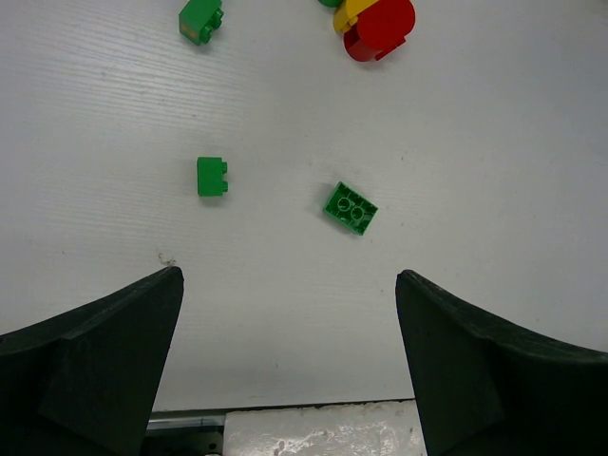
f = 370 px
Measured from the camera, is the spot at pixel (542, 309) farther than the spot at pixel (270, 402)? Yes
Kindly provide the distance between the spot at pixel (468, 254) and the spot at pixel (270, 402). About 27 cm
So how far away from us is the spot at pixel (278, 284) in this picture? About 35 cm
